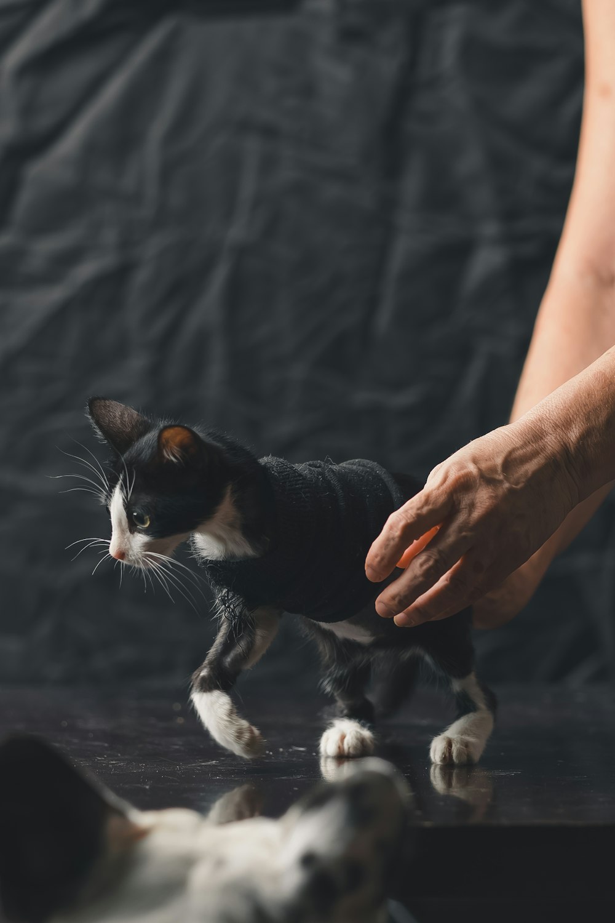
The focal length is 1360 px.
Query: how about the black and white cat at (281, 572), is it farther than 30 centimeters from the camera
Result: yes
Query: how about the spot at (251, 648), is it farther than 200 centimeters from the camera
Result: no
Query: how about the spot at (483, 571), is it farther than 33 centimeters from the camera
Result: yes
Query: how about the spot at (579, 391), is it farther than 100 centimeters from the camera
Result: no
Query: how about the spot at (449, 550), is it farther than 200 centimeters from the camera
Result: no
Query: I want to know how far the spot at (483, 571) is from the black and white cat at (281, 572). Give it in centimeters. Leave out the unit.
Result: 10.8
